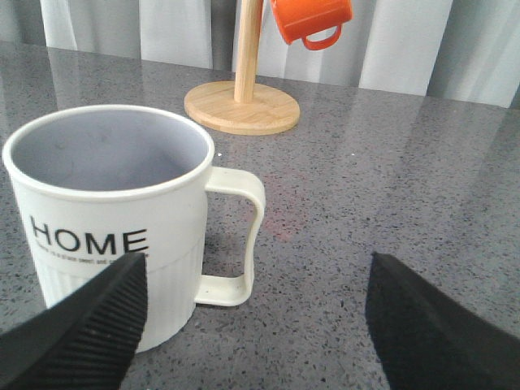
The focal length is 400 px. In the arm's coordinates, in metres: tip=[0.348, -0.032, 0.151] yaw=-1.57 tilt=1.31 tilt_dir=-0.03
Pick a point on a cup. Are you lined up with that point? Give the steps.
Cup: pixel (112, 180)
Where the gripper would land if lowered straight down: below the image
Offset right in the image: about -0.078 m
Offset up in the image: about 0.101 m
Image right, in the arm's axes = (cos(yaw), sin(yaw)) = (cos(-1.57), sin(-1.57)) = (0.001, -1.000)
Image up, in the arm's axes = (-sin(yaw), cos(yaw)) = (1.000, 0.001)
Move = offset right * image right + offset up * image up = -0.078 * (0.001, -1.000) + 0.101 * (1.000, 0.001) = (0.101, 0.078) m
Goal = tip + move = (0.348, -0.032) + (0.101, 0.078) = (0.449, 0.046) m
Length of the move = sqrt(0.101^2 + 0.078^2) = 0.128 m
Lined up (within 0.02 m)? 0.128 >= 0.02, so no
